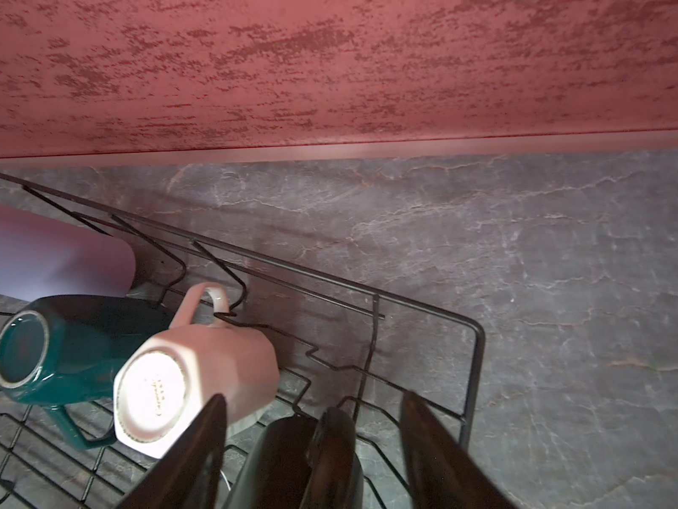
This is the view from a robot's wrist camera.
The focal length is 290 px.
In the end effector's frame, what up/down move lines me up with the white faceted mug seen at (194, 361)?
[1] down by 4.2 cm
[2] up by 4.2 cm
1
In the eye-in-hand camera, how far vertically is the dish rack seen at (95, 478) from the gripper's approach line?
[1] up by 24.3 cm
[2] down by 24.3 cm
2
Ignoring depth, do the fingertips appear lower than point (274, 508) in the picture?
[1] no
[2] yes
1
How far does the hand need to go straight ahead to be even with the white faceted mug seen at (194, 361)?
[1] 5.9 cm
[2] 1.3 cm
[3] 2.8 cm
1
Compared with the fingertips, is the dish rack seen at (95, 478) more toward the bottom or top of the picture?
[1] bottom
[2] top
1
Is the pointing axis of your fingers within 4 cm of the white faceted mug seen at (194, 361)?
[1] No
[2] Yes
1
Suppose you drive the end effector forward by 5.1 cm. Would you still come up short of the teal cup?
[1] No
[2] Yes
2
